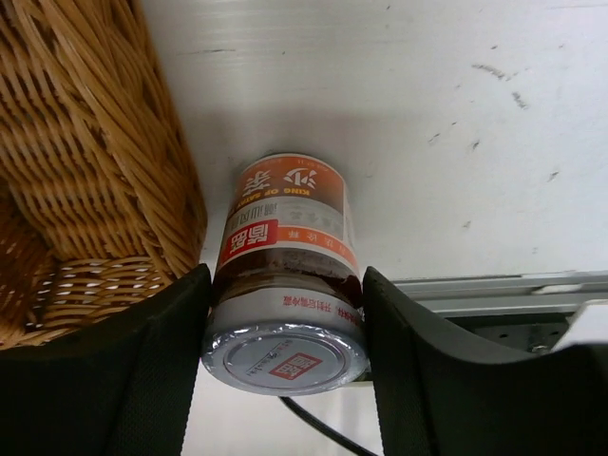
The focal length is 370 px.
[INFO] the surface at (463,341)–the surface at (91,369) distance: 72 mm.
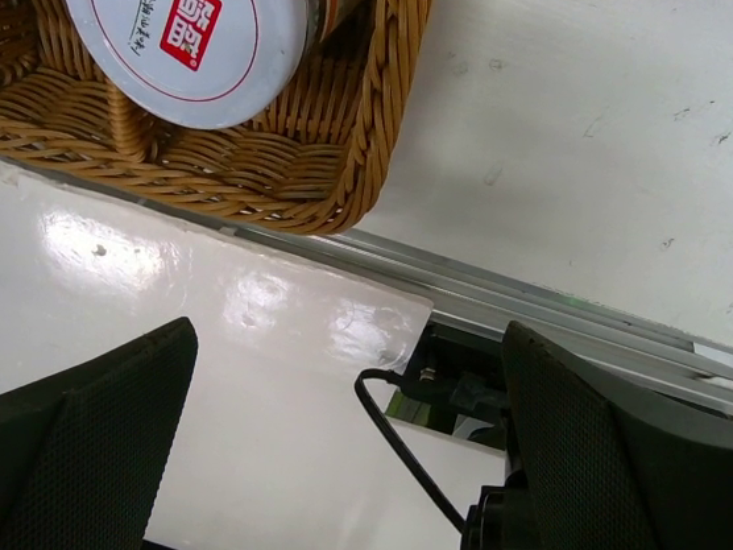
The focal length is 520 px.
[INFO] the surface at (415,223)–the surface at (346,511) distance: 360 mm.
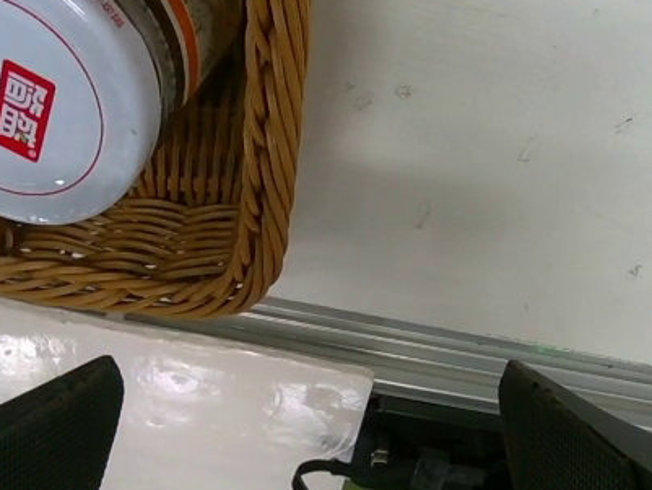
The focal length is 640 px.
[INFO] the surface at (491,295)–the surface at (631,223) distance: 63 mm.
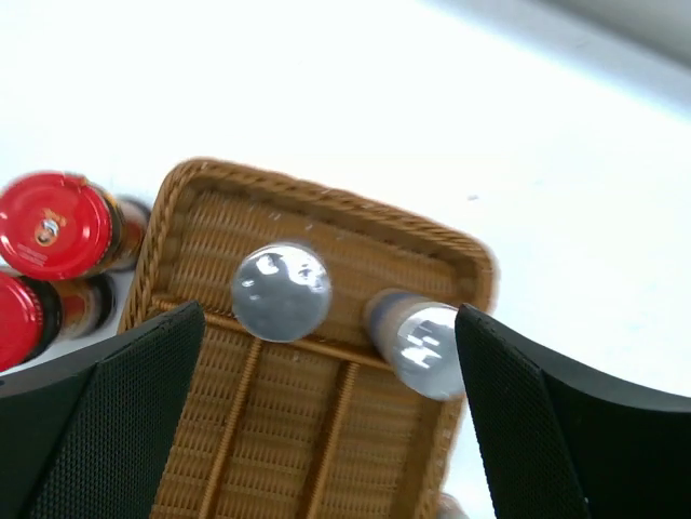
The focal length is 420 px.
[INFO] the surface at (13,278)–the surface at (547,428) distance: 294 mm.
